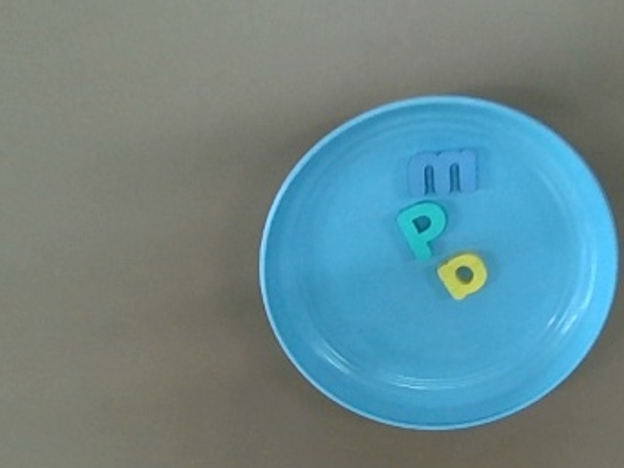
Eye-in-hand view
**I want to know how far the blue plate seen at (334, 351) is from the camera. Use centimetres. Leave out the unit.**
41.5

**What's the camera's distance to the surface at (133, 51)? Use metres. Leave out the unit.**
0.389

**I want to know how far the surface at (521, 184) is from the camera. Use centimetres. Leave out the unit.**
37.8

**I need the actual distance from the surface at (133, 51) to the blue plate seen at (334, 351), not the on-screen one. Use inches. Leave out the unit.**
7.7

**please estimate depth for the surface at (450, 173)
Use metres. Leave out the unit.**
0.381

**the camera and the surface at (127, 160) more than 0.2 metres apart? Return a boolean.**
true

